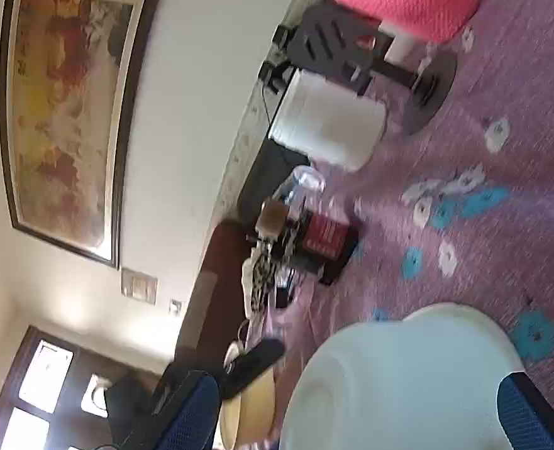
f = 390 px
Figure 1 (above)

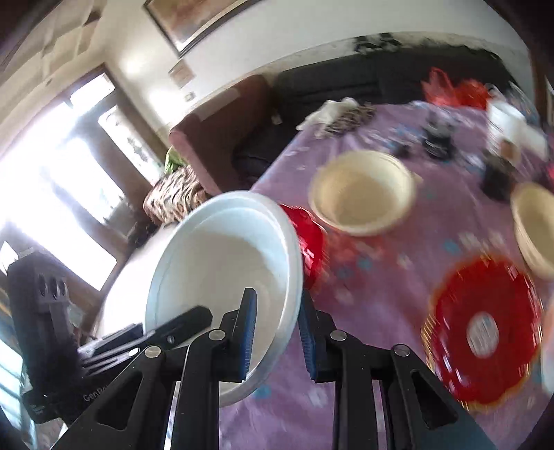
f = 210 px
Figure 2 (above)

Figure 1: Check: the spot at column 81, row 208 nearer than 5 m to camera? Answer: Yes.
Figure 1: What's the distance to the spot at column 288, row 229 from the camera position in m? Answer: 0.36
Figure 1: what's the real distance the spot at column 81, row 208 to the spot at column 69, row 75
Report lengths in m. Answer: 0.90
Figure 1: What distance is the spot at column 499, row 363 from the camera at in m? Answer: 0.12
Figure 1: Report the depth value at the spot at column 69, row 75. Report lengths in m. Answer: 1.75
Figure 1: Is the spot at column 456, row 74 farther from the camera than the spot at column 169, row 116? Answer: No.
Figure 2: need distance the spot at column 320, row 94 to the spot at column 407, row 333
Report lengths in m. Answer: 1.51
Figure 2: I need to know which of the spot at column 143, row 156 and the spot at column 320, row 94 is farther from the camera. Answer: spot at column 143, row 156
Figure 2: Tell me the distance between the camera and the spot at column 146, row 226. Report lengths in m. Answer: 2.59
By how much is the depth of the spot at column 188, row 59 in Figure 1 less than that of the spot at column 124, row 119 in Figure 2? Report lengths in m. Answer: 0.47
